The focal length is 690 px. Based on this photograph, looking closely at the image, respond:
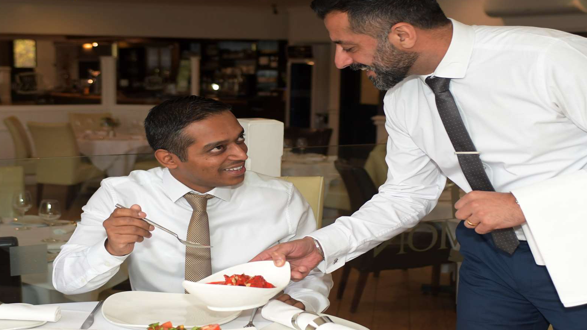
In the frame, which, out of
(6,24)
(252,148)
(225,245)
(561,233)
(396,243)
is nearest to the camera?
(561,233)

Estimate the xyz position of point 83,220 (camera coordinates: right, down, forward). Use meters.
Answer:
(-0.57, 0.15, 1.88)

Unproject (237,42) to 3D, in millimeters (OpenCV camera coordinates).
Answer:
(-1004, -2195, 12353)

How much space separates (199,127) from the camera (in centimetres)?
188

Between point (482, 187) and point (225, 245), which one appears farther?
point (225, 245)

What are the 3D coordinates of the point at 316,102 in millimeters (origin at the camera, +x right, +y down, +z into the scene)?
(388, -1067, 11711)

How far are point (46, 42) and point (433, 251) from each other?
9485 millimetres

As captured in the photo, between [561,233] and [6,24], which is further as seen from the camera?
[6,24]

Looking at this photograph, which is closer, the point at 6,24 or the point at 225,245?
the point at 225,245

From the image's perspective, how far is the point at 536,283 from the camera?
5.00ft

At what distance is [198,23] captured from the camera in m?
11.4

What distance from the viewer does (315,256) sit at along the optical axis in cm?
163

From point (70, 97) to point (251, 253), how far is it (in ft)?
32.6

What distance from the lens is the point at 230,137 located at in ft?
6.20

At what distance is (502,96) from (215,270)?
913mm

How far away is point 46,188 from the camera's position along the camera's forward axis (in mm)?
3132

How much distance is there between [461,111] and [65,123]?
594 cm

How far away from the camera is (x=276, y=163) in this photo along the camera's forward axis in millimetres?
2491

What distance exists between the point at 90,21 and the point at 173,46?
1.63 metres

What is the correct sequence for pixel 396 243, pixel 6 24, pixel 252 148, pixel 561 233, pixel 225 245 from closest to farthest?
pixel 561 233, pixel 225 245, pixel 252 148, pixel 396 243, pixel 6 24

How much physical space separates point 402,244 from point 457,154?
2.02 meters

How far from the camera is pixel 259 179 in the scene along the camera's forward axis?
2022 mm

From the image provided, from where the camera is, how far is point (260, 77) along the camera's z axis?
489 inches
